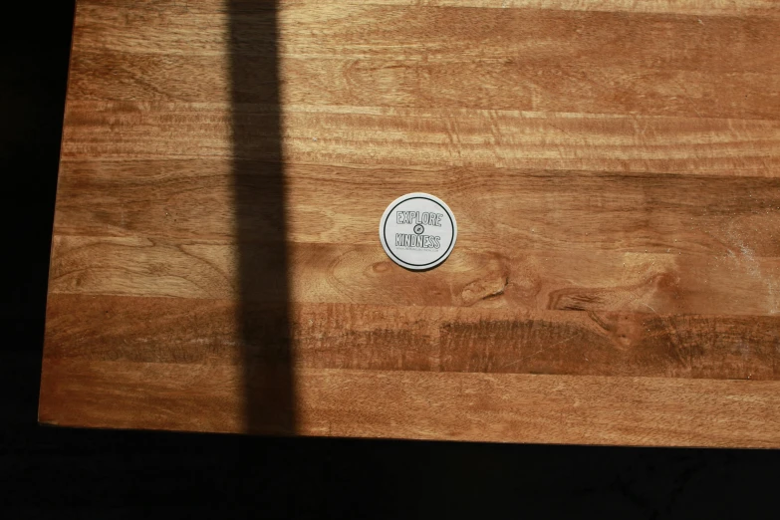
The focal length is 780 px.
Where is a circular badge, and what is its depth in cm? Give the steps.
Pixel: (417, 231)
Edge pixels: (382, 219), (454, 243)
Size in the image = √((454 - 382)² + (243 - 219)²) = 76 px
Physical size ≈ 7.0 cm
Depth = focal length · physical size / size in the image = 780 · 7.0 / 76 = 71.8 cm
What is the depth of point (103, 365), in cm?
70.3
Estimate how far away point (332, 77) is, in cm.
73.1
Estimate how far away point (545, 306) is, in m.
0.711
